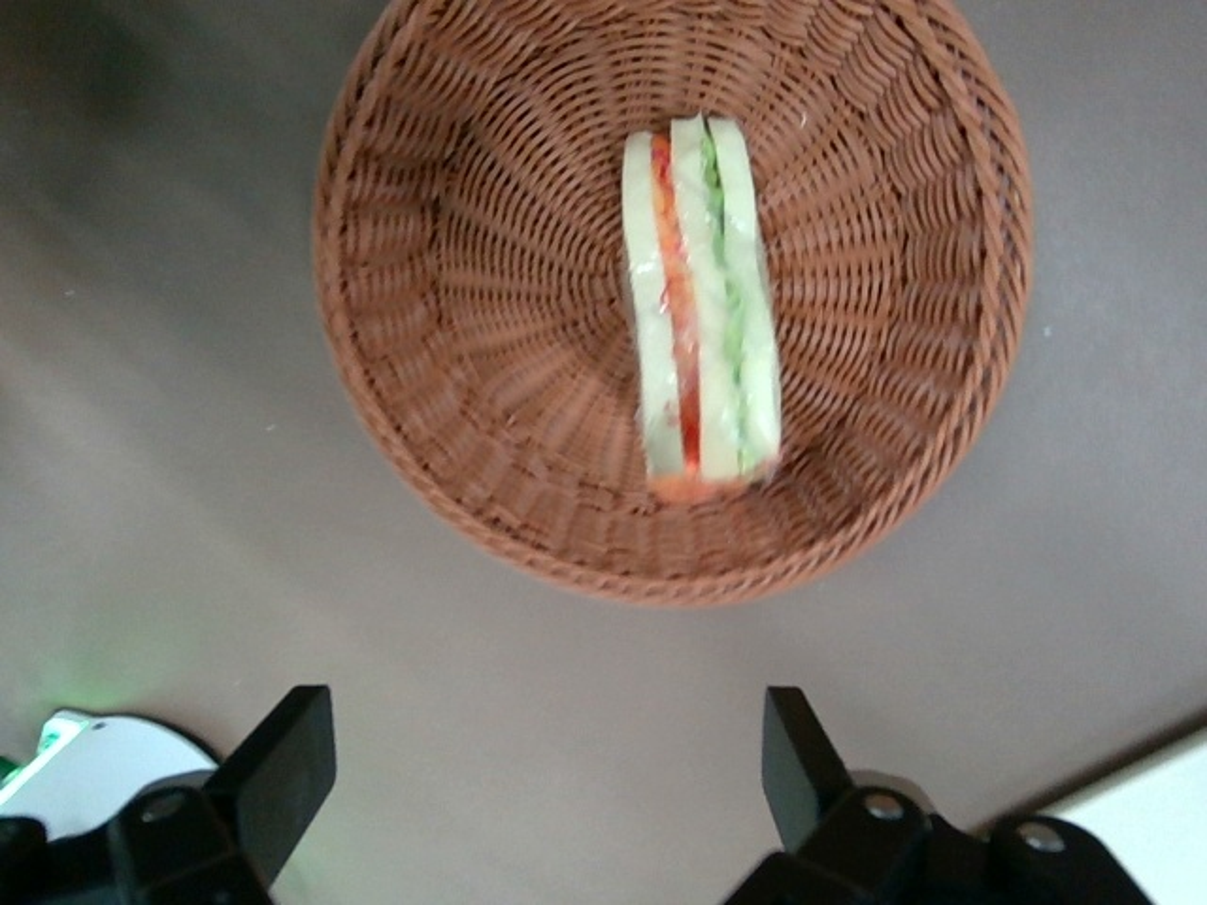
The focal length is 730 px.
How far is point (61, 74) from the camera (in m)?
0.36
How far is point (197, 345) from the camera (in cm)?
41.2
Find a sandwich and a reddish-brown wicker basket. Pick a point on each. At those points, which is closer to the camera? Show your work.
Sandwich: at (698, 312), depth: about 26.0 cm
Reddish-brown wicker basket: at (474, 283), depth: about 35.8 cm
Compare the depths: 26.0 < 35.8
Closer: sandwich
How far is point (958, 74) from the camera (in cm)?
25.0
